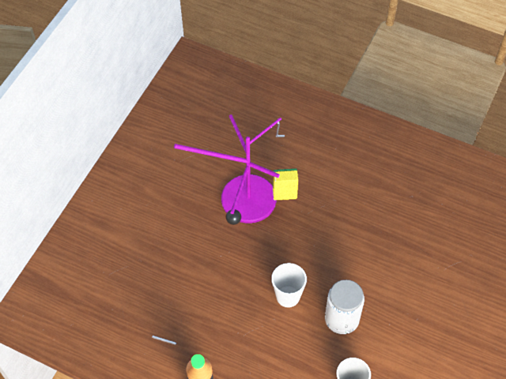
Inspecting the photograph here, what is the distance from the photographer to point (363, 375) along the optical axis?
2197 millimetres

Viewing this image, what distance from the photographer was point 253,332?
7.578ft

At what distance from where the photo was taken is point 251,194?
2.505m

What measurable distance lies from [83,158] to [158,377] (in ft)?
2.104

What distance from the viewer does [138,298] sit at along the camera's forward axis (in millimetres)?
2361

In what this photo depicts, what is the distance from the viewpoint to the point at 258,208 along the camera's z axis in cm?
248.1

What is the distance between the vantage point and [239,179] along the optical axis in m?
2.530

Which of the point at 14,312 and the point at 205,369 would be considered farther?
the point at 14,312

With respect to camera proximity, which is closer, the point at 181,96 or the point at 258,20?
the point at 181,96

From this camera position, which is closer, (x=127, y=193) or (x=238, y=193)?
(x=238, y=193)

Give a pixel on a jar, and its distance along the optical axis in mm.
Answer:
(344, 306), 2186 mm

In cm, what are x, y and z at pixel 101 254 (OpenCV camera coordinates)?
(-40.1, 17.3, 242.7)

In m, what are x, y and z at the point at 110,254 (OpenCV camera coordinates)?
(-0.378, 0.173, 2.427)

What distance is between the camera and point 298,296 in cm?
229.2

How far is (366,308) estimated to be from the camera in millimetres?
2343

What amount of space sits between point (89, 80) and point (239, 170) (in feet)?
1.609

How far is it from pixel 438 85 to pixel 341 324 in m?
1.016

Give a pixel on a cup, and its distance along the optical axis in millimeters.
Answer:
(288, 283), 2363 millimeters

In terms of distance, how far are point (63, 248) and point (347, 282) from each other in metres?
0.767
